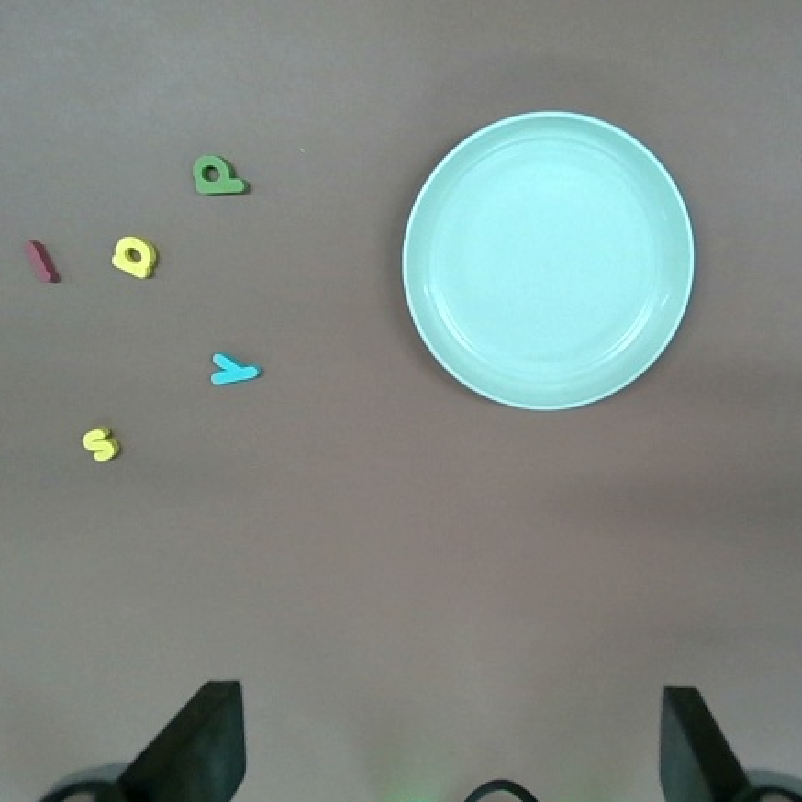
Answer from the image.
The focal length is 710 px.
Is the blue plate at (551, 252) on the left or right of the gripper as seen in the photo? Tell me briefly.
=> Right!
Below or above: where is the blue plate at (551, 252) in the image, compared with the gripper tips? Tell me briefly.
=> The blue plate at (551, 252) appears above the gripper tips in the image.
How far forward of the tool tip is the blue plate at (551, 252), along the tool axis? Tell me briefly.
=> About 35.5 cm, forward only.
